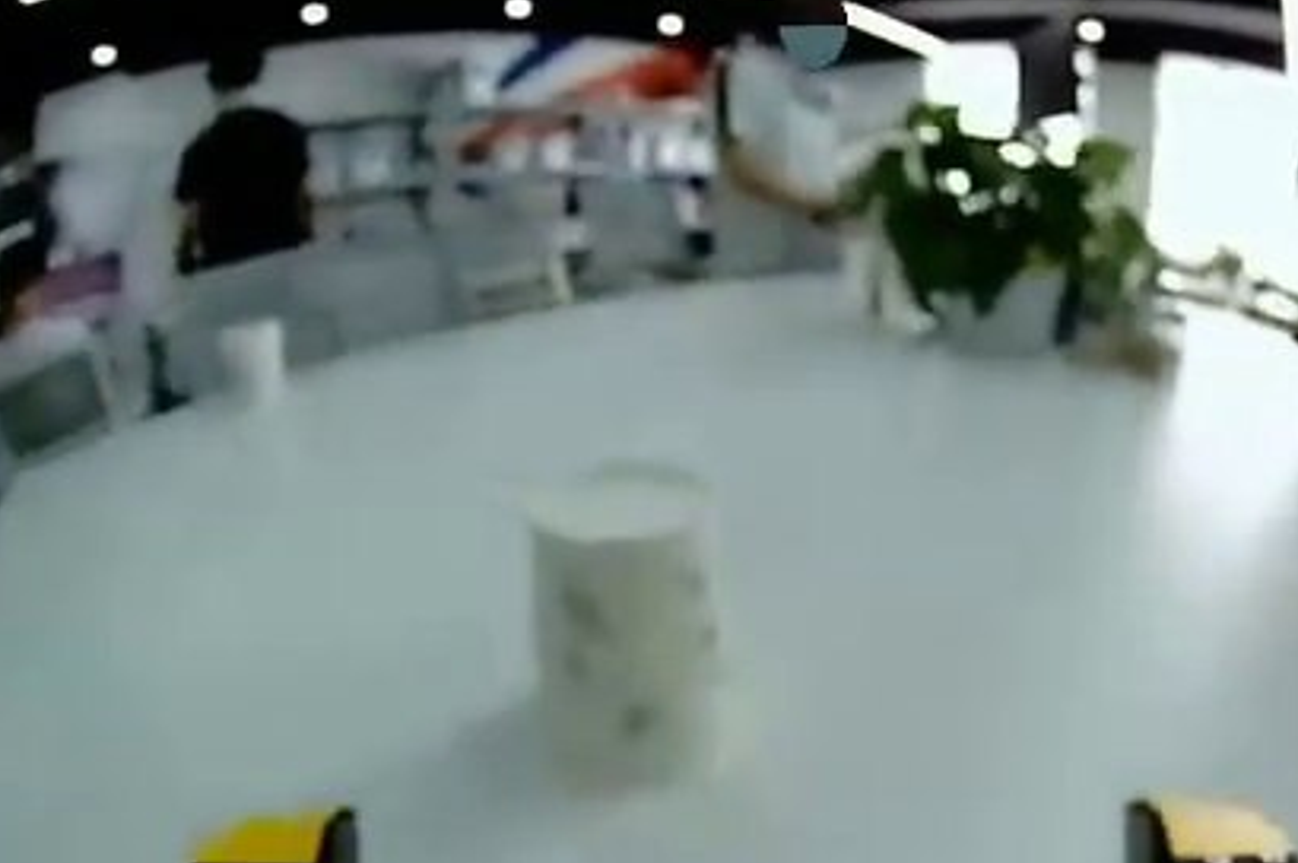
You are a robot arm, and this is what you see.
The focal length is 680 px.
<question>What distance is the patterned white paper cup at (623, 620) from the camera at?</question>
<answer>roughly 17.7 cm</answer>
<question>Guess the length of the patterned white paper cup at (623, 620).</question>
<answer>roughly 9.5 cm</answer>
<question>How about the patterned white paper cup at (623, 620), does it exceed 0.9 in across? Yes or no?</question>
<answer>yes</answer>
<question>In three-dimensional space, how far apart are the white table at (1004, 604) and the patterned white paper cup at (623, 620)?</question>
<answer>roughly 17.9 cm</answer>
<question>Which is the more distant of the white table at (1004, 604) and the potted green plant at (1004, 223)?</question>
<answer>the potted green plant</answer>
